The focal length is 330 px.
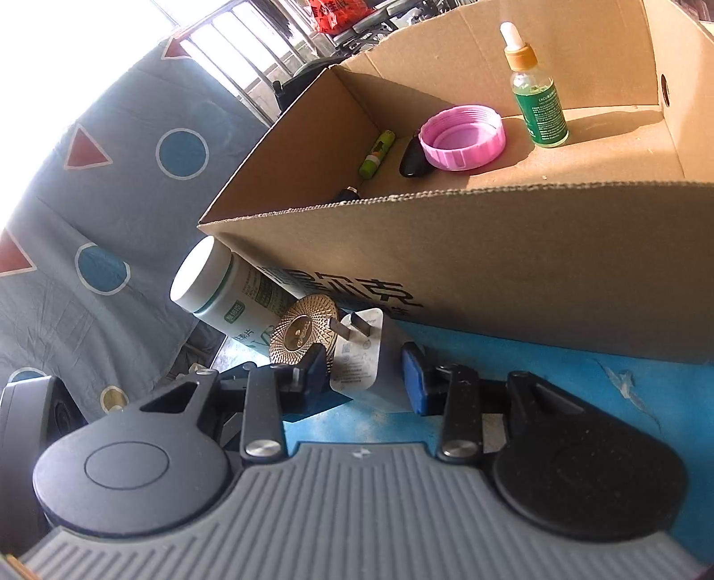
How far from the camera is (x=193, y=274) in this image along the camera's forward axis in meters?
0.192

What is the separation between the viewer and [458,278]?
0.125 metres

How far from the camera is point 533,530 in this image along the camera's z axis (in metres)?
0.035

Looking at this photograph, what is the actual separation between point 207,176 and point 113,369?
2.772 ft

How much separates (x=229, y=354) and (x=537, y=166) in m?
0.334

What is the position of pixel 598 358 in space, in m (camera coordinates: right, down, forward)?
(0.116, 0.042, 0.129)

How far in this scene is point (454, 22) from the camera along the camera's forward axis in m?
0.209

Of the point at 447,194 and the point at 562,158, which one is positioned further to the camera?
the point at 562,158

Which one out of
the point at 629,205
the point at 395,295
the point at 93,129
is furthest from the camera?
the point at 93,129

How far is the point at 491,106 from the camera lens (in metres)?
0.266

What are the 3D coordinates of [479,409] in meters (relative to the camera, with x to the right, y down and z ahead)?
(0.028, 0.032, 0.070)

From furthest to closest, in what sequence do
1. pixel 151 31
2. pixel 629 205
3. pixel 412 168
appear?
pixel 151 31
pixel 412 168
pixel 629 205

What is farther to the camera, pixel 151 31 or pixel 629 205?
pixel 151 31

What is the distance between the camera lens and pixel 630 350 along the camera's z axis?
11.0 centimetres

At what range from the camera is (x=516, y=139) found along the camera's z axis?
24.3 centimetres

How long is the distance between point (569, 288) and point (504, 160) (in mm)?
180

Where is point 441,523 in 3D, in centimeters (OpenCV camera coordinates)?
(1.2, 3.8, 3.9)

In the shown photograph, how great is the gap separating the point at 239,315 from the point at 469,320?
142 millimetres

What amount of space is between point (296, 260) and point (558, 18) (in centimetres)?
26.1

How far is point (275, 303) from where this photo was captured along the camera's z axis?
0.225 m

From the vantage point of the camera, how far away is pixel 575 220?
6.8 cm

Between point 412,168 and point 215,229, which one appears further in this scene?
point 412,168

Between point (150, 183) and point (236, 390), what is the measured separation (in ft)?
4.189
